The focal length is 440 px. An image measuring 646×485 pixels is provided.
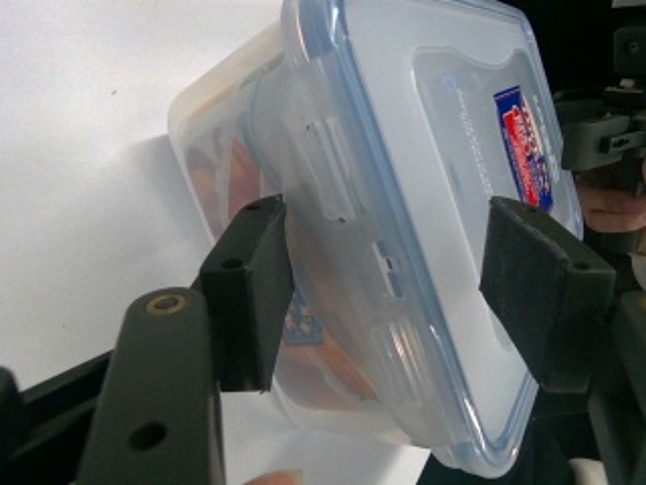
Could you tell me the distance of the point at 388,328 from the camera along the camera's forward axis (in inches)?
3.84

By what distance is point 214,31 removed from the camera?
6.71 inches

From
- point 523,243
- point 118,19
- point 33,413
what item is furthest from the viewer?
point 118,19

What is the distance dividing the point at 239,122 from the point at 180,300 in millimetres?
55

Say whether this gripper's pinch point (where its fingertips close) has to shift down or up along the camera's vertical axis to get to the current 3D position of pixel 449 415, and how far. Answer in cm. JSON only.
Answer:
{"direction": "down", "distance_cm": 4.4}

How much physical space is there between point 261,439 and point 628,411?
10.1cm

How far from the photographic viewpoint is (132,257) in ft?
0.402

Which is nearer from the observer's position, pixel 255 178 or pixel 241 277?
pixel 241 277

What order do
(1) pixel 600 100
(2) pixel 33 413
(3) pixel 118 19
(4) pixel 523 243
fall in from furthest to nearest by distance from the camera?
(1) pixel 600 100 → (3) pixel 118 19 → (4) pixel 523 243 → (2) pixel 33 413

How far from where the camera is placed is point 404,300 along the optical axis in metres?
0.094

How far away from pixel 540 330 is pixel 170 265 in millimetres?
99

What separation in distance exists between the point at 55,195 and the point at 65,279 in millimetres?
22

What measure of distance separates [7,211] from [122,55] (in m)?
0.061

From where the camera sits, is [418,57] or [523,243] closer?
[523,243]

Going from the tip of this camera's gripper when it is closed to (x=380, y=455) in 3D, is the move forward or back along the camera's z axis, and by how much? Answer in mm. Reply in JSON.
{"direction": "forward", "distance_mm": 59}

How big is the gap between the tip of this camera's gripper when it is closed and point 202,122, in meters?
0.056

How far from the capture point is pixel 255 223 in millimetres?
87

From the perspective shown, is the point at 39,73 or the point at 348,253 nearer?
the point at 348,253

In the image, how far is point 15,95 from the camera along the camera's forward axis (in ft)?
0.375

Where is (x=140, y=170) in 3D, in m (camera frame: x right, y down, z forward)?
(-0.053, -0.021, 0.132)

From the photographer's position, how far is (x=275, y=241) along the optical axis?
9.0cm

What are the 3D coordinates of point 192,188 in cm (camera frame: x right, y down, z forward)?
(-3.9, -1.6, 13.5)

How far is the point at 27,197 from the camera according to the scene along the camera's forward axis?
109 millimetres

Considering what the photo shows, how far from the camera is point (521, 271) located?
0.083 metres

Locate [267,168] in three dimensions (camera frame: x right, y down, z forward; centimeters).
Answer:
(-1.2, -1.7, 10.2)

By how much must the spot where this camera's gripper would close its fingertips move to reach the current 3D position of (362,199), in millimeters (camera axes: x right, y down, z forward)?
(-5, -5, -15)

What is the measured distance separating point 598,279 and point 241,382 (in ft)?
0.207
